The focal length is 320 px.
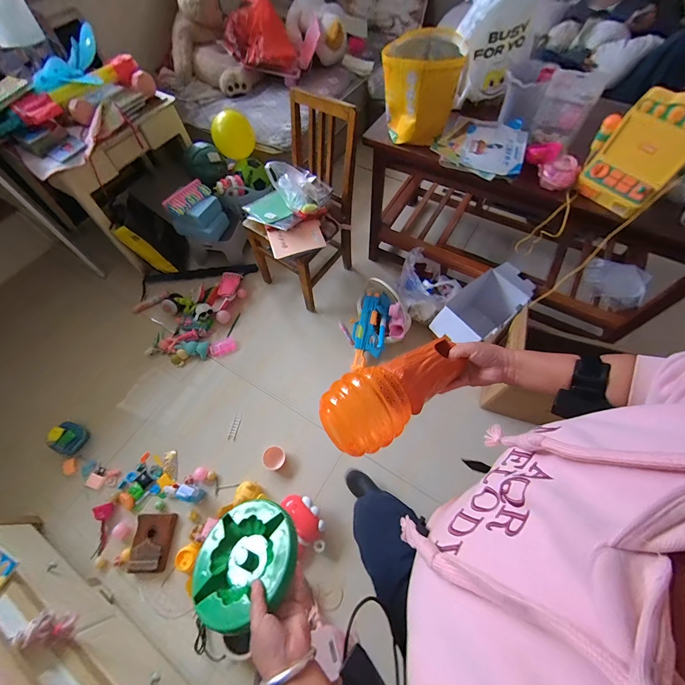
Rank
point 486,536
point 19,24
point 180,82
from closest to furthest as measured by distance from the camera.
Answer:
point 486,536 → point 19,24 → point 180,82

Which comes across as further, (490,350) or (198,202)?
(198,202)

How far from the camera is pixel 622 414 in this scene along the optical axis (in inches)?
10.69

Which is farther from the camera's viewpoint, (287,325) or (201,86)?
(201,86)

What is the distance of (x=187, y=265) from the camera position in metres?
1.754

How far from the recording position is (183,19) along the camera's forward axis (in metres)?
1.916

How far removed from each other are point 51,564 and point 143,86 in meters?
1.957

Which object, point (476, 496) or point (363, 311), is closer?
point (476, 496)

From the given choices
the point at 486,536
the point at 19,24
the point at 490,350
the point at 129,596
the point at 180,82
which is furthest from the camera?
the point at 180,82

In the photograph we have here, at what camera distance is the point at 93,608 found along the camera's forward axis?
40.03 inches

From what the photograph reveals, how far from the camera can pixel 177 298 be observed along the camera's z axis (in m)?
1.627

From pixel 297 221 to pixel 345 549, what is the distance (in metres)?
1.291

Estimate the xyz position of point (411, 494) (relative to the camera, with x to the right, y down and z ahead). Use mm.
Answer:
(268, 593, 1242)

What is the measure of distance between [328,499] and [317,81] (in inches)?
103.47

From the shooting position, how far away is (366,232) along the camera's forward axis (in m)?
1.618

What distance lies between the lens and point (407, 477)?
126.5cm

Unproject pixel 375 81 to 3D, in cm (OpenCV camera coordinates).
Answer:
(22.4, -177.4, 216.6)

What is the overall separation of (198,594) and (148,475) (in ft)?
3.365

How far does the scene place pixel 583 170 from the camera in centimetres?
102.7

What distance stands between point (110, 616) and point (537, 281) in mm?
2107

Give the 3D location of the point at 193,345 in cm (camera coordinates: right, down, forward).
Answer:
(-71.5, 1.4, 152.6)

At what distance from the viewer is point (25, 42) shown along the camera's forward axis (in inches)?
54.99

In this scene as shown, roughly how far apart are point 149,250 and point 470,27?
1.664 meters
